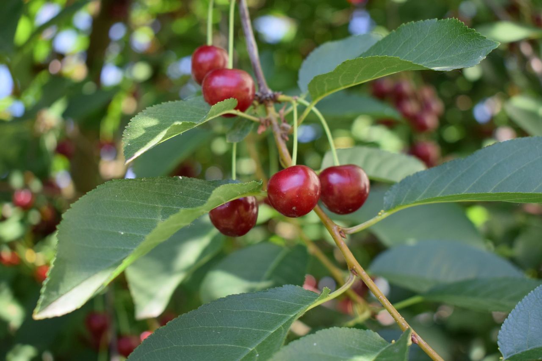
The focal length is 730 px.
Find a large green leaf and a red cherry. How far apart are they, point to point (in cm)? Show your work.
Large green leaf: pixel (123, 231), depth ≈ 25.5 cm
Red cherry: pixel (294, 191), depth ≈ 26.4 cm
Difference in the image plane ≈ 6.2 cm
Depth difference = 26.4 - 25.5 = 0.9 cm
Distance = sqrt(difference in the image plane^2 + depth difference^2) = sqrt(6.2^2 + 0.9^2) = 6.3 cm
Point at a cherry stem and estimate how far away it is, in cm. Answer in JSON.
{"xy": [294, 133], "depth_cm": 28.3}
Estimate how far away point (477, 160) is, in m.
0.291
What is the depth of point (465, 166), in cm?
29.0
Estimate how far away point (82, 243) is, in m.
0.251
